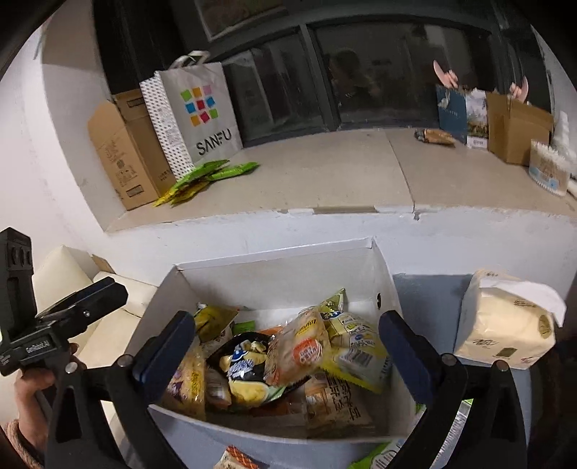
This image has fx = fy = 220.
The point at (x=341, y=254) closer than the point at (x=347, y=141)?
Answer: Yes.
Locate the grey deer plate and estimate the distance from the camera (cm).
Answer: I don't see a grey deer plate.
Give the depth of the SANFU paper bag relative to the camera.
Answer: About 62.2 cm.
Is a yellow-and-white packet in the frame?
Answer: Yes.
